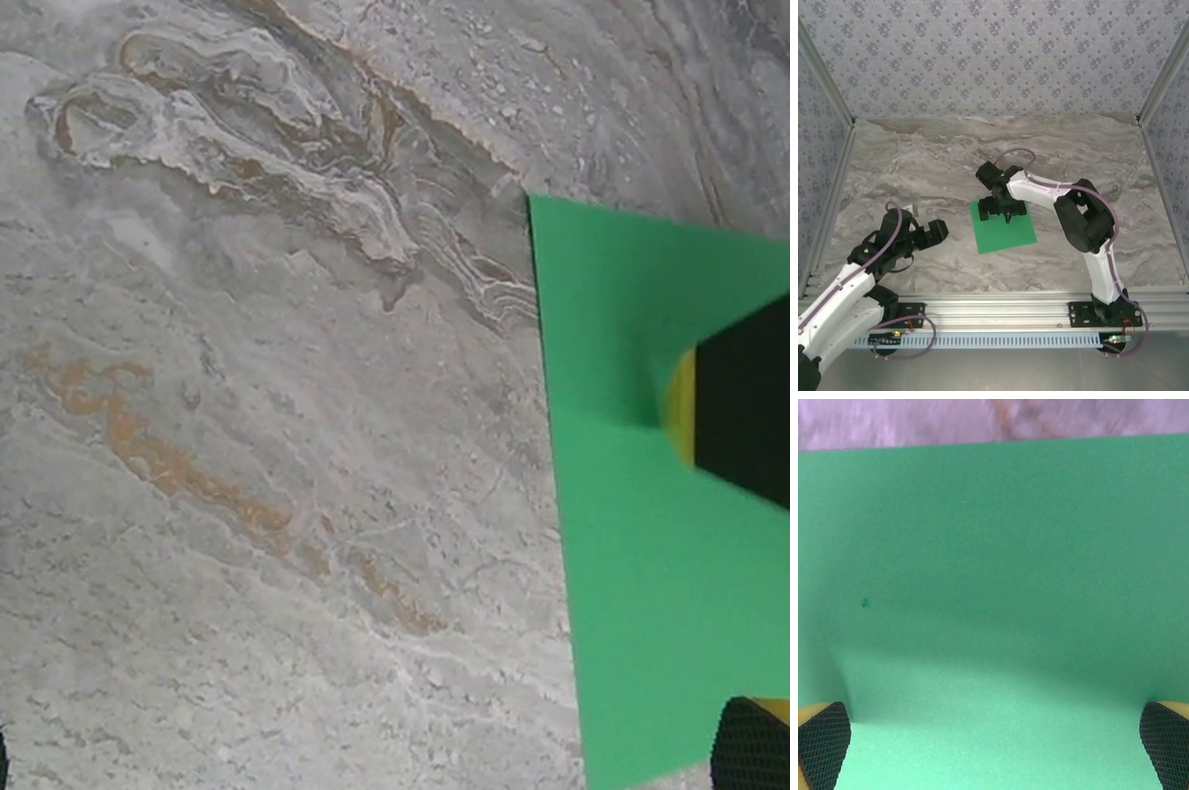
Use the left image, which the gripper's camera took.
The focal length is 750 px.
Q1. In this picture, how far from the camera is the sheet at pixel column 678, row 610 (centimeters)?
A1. I'd say 25.2 cm.

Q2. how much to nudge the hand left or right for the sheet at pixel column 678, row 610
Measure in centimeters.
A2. 11.0 cm to the right to line up with the sheet at pixel column 678, row 610.

